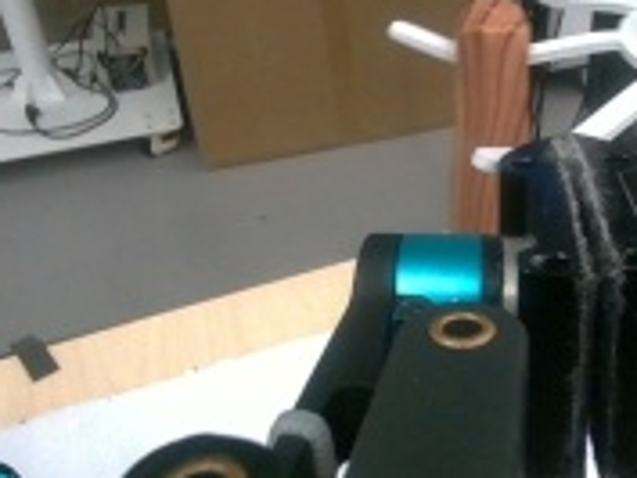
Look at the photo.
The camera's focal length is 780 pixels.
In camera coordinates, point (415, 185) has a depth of 193.1 cm.
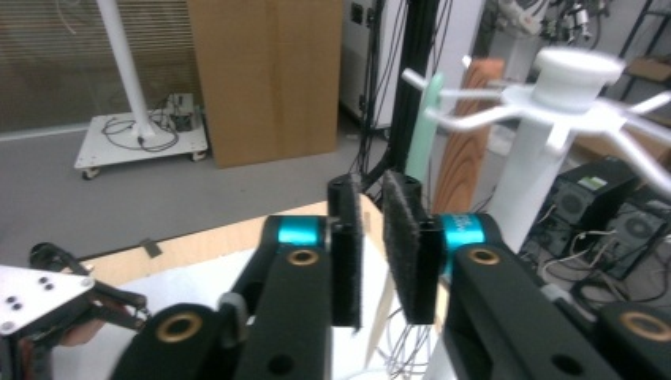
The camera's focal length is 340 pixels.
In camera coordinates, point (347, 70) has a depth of 234.8 cm.
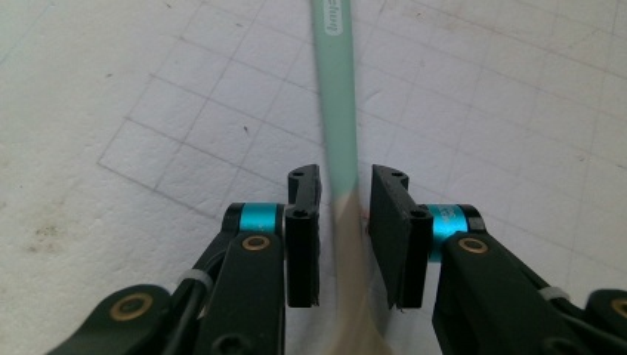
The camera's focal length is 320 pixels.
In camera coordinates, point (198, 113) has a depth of 12.0 cm.
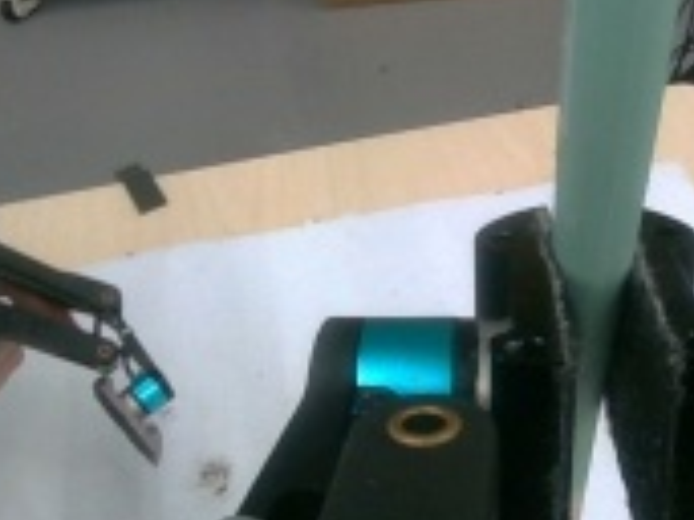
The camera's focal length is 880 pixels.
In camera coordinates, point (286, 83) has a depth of 179.4 cm.
